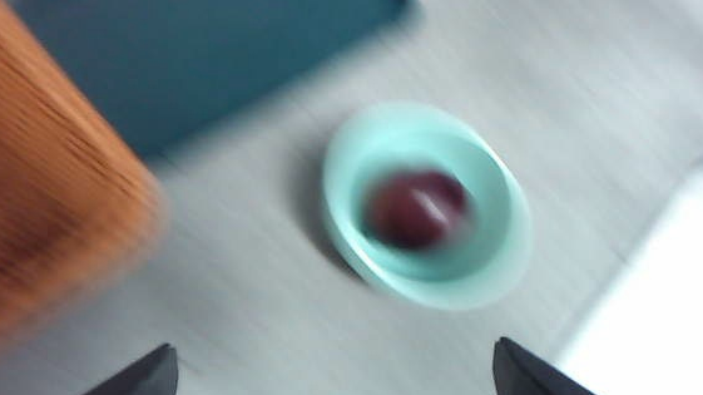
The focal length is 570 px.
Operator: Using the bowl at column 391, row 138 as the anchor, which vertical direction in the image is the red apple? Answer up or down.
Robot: Down.
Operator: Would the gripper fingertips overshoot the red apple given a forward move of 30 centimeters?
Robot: Yes.
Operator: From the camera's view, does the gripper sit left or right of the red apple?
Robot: Left.
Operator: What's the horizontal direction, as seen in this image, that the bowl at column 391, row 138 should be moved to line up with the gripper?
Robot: Left.
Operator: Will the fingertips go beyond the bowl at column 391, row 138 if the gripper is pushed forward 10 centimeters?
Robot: No.
